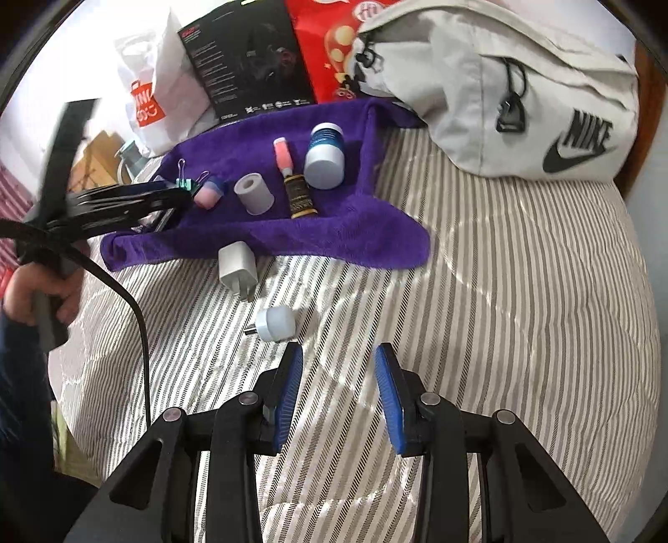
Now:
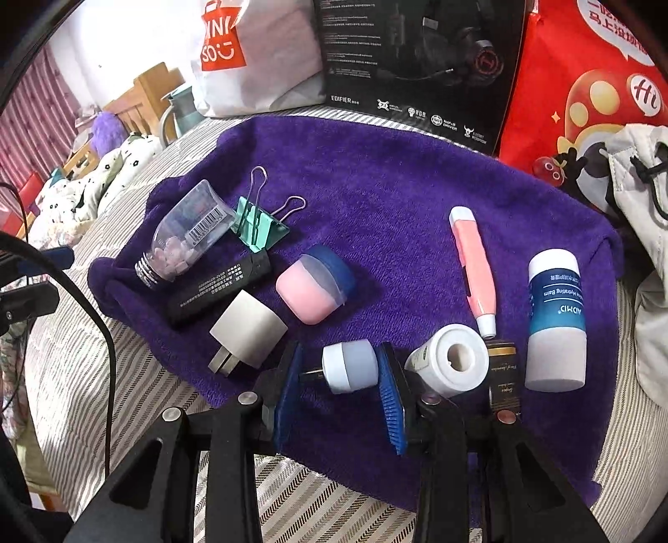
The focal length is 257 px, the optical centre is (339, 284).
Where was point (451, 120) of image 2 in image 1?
[286, 100]
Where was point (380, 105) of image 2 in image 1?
[248, 110]
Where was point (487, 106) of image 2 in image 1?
[299, 82]
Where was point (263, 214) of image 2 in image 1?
[186, 179]
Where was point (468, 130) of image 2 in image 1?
[297, 101]
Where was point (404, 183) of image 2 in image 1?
[255, 143]
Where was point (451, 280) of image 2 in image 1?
[274, 168]
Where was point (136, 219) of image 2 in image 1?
hidden
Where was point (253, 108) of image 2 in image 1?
[177, 141]
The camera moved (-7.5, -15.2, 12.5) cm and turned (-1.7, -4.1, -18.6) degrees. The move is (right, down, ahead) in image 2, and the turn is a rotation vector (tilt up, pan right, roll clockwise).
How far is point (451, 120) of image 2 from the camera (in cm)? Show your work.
In image 1: (286, 100)
Lens distortion: too large to triangulate
Depth by eye ≈ 20.1 cm
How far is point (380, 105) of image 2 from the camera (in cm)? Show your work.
In image 1: (248, 110)
Lens distortion: too large to triangulate
Depth by eye ≈ 23.3 cm
